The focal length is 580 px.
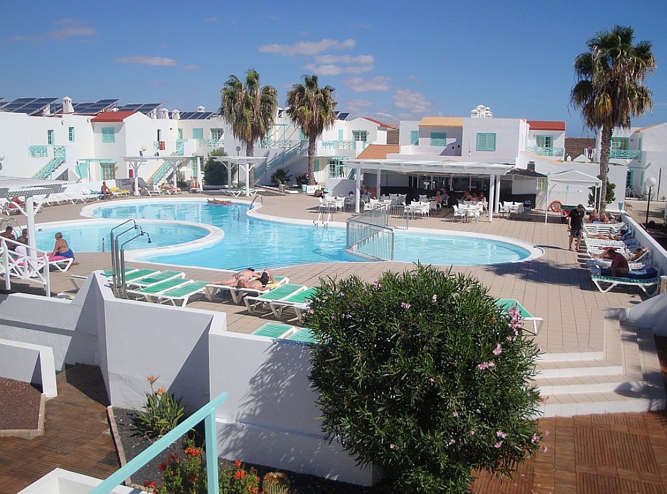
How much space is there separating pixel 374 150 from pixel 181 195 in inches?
463

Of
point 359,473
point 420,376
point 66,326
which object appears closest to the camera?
point 420,376

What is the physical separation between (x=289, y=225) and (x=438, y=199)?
822cm

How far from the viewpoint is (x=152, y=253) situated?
17609mm

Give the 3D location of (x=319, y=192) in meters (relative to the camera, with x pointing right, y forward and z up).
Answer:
(-0.77, 32.25, 3.01)

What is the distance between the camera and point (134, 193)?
34.9 metres

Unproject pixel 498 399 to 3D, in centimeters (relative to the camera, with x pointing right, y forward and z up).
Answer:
(146, 516, -135)

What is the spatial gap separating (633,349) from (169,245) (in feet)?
51.0

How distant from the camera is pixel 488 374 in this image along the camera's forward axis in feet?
16.7

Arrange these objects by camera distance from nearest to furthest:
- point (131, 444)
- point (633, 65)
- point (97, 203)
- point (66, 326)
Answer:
point (131, 444) → point (66, 326) → point (633, 65) → point (97, 203)

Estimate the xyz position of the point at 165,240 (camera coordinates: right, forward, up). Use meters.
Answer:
(-6.23, 21.56, 0.25)

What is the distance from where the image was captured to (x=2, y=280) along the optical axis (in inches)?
518

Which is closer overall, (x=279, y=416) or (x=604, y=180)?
(x=279, y=416)

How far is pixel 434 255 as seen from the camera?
18625 mm

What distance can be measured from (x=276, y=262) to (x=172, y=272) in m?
5.70

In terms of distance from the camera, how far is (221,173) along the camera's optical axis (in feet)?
139

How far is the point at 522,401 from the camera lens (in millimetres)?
5227

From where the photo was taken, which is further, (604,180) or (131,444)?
(604,180)

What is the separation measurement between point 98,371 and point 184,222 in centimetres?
1430

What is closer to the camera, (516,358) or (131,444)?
(516,358)

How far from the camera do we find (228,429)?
748cm

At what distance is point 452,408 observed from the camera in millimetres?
5023

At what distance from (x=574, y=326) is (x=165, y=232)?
17.4 metres
